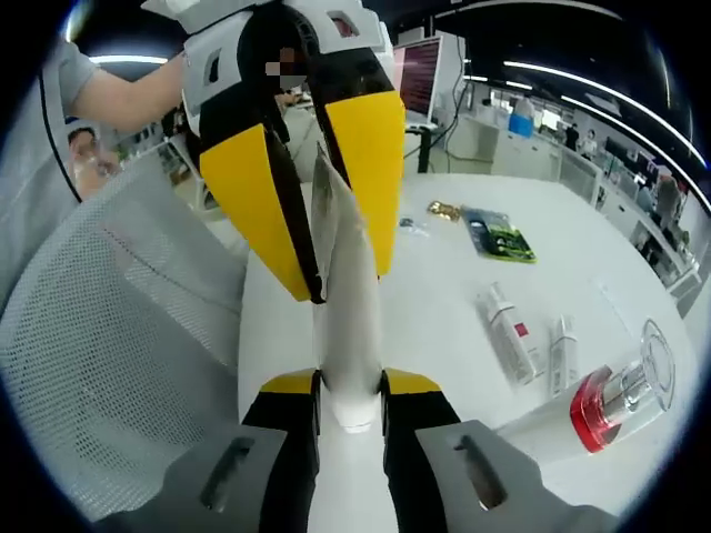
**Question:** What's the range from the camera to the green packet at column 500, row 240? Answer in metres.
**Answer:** 0.343 metres

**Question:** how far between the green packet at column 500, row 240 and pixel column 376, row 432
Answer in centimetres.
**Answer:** 34.9 centimetres

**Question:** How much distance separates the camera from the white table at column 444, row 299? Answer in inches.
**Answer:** 10.3 inches

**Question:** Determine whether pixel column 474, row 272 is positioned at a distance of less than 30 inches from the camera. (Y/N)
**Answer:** Y

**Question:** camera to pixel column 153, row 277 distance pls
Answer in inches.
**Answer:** 6.3 inches

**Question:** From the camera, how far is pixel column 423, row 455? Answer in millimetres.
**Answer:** 45 millimetres

